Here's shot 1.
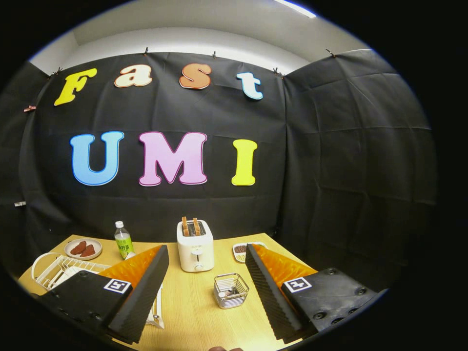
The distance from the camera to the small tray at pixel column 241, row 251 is 617 mm.
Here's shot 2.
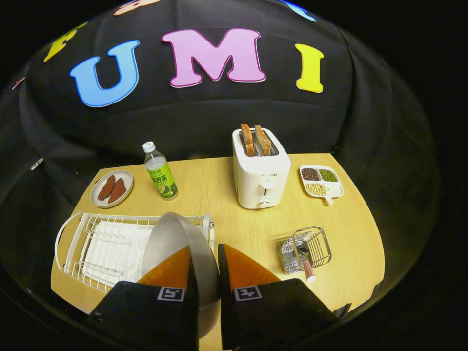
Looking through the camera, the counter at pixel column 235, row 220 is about 418 mm away.
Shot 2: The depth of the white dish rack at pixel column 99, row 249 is 287 mm.
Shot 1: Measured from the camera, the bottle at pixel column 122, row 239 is 404 mm away.
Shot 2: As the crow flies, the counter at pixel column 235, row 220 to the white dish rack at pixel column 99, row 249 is 421 mm.
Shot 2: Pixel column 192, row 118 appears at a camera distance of 544 mm.
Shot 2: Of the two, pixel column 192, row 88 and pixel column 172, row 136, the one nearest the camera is pixel column 192, row 88.
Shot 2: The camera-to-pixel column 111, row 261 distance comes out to 268 mm.
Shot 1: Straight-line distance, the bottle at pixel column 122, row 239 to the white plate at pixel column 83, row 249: 279 mm.
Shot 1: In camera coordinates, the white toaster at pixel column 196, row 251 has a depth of 436 mm.
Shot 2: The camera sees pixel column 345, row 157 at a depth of 814 mm.
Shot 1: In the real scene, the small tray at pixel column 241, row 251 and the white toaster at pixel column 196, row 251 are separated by 258 mm, point to point.
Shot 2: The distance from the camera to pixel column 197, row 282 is 77 mm.
